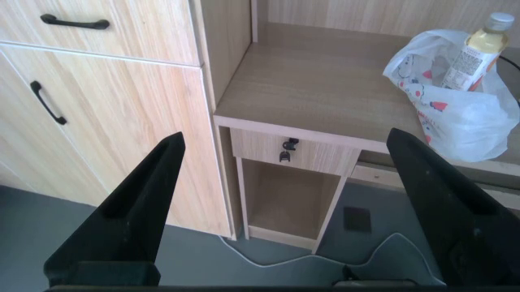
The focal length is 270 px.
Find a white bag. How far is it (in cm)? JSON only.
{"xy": [468, 120], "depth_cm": 43.2}
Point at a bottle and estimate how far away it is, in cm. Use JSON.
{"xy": [486, 43], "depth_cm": 48.9}
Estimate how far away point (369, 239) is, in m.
1.034
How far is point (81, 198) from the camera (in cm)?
101.2
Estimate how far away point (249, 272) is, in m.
0.980
